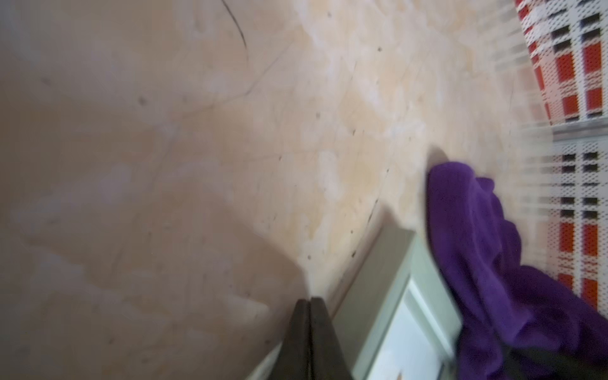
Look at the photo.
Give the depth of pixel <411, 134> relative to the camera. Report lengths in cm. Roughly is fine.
15 centimeters
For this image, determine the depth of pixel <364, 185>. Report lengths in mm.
119 millimeters
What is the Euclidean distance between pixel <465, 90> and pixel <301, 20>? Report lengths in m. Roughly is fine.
0.19 meters
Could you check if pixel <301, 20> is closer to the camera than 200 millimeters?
yes
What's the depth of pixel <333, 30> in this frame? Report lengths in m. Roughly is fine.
0.11 meters
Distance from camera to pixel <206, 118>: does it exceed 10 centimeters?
no
